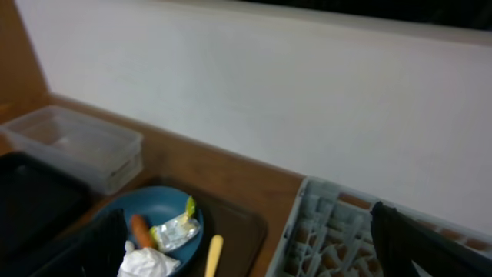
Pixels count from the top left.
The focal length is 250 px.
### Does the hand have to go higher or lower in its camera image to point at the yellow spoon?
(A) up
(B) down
(B)

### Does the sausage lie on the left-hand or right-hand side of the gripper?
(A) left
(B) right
(A)

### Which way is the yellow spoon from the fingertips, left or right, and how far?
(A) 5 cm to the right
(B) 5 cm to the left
(B)

